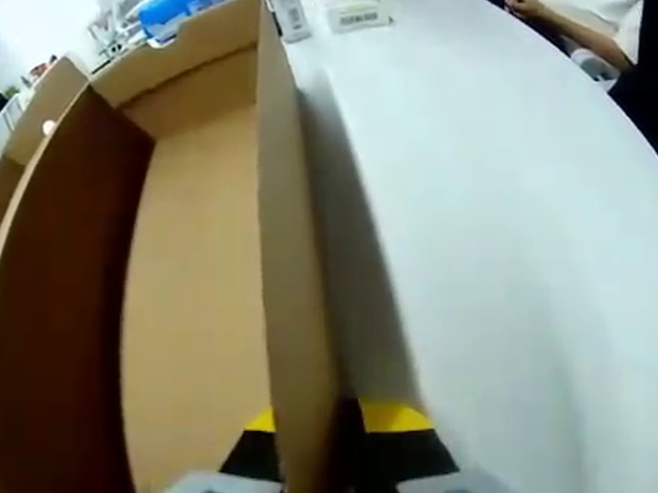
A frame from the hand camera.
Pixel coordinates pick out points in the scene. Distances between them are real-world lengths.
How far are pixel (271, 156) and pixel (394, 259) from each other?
Looks like 8.0 centimetres.
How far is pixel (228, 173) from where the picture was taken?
It's 19.7 centimetres away.
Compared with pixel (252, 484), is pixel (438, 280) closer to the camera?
No.
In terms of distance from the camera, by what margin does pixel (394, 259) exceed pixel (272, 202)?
That's about 5.9 centimetres.
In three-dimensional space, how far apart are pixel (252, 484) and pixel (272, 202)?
Close to 7.7 centimetres.
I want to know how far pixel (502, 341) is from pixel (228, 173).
Just about 18.7 centimetres.
